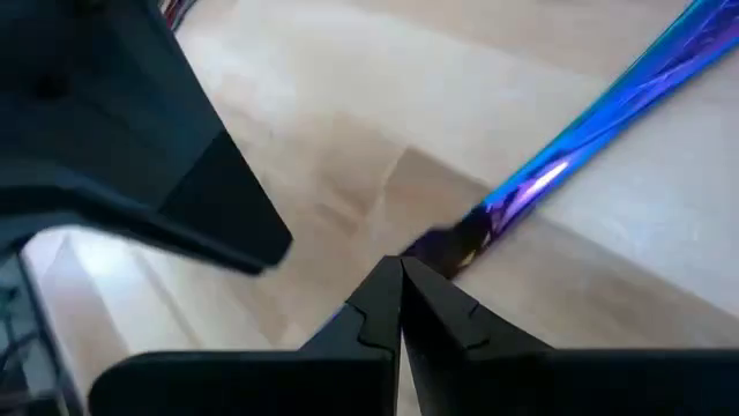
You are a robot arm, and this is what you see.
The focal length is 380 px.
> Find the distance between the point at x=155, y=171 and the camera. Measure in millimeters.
about 80 mm
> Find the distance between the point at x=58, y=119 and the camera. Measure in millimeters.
about 71 mm
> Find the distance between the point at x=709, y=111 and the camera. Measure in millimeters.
about 100 mm
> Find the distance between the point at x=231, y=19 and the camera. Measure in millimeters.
about 226 mm
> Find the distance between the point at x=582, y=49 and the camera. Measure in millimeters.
about 120 mm
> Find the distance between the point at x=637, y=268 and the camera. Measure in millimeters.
about 101 mm
